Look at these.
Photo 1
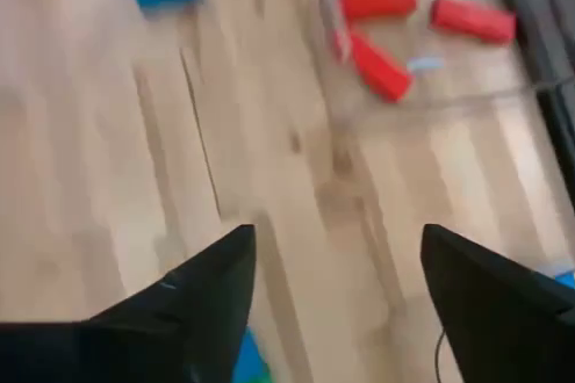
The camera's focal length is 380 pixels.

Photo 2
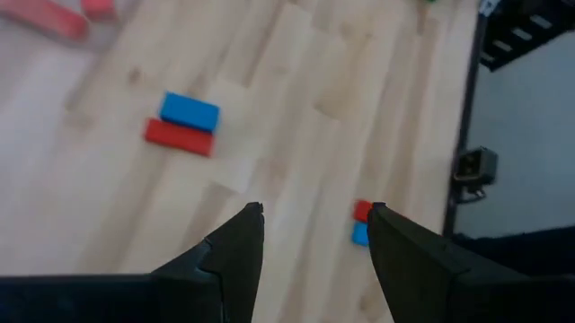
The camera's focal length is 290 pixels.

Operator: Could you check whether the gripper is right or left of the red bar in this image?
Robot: right
